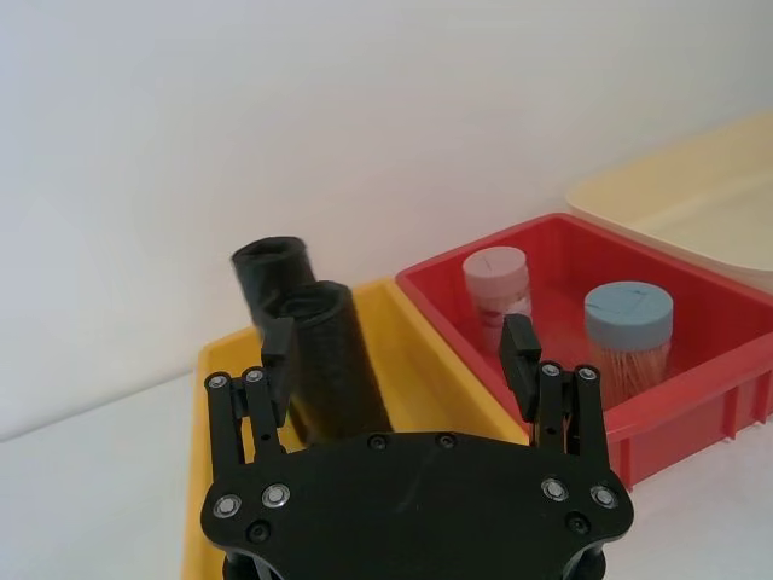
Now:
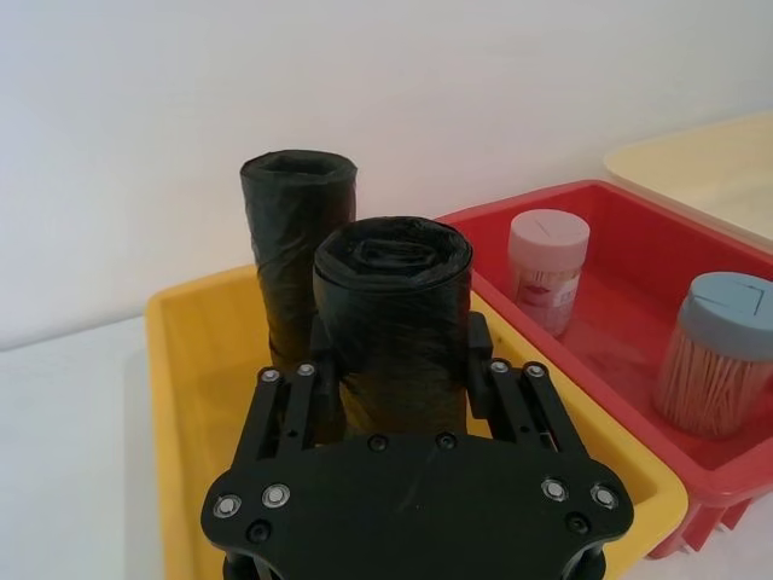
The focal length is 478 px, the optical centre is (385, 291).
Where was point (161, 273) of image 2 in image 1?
[217, 333]
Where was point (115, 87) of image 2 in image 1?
[170, 208]
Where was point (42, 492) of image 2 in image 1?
[139, 490]
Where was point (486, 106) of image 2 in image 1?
[458, 167]
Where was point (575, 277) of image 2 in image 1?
[522, 298]
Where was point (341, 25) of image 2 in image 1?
[322, 134]
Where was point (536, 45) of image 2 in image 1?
[492, 111]
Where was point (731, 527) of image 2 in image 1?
[630, 487]
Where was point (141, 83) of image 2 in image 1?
[187, 202]
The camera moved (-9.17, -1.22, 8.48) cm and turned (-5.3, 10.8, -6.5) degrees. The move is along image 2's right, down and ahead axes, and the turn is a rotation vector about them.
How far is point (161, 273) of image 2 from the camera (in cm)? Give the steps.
Same point in image 1: (217, 333)
Lens distortion: small
Without the rotation = (217, 333) rotated by (5.3, -10.8, 6.5) degrees = (106, 264)
Parallax in x = 106 − 161 = -55 px
Pixels from centre = 106 − 385 = -279 px
Depth = (focal length × move right − pixels from centre × move ahead) / parallax = (478 × (-9.17) − (-279) × 8.48) / (-55) = (-4383.26 − (-2365.92)) / (-55) = -2017.34 / (-55) = 36.7 cm
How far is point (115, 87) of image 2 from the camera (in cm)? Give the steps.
Same point in image 1: (170, 208)
Lens distortion: small
Without the rotation = (170, 208) rotated by (5.3, -10.8, 6.5) degrees = (59, 116)
Parallax in x = 59 − 115 = -56 px
Pixels from centre = 59 − 385 = -326 px
Depth = (focal length × move right − pixels from centre × move ahead) / parallax = (478 × (-9.17) − (-326) × 8.48) / (-56) = (-4383.26 − (-2764.48)) / (-56) = -1618.78 / (-56) = 28.9 cm
